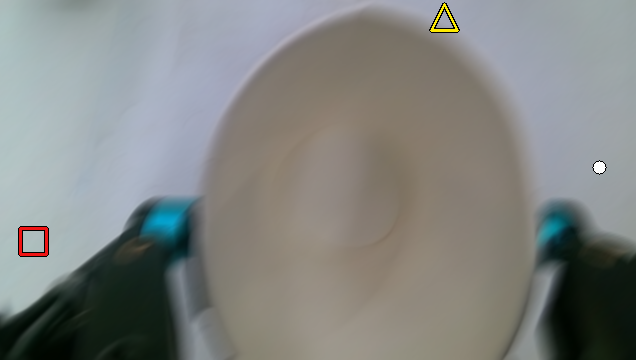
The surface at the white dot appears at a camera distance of 17.7 centimeters.
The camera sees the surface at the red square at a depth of 16.9 centimeters.
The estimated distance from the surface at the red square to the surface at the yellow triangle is 25.9 centimeters.
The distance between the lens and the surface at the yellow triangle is 19.1 centimeters.
